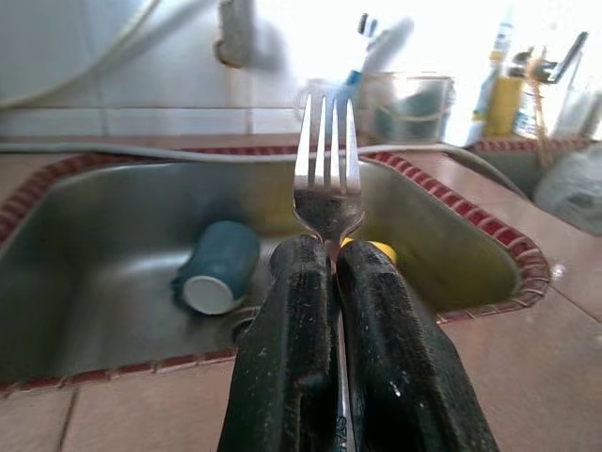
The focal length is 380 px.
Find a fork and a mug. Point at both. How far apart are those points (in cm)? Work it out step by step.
Fork: pixel (326, 202), depth ≈ 13.2 cm
Mug: pixel (212, 282), depth ≈ 39.8 cm
Offset across the image ≈ 12.5 cm
Depth offset = 39.8 - 13.2 = 26.6 cm
Distance = sqrt(offset across the image^2 + depth offset^2) = sqrt(12.5^2 + 26.6^2) = 29.4 cm
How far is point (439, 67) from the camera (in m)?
0.529
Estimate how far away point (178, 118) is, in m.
0.503
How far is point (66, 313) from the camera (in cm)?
36.3
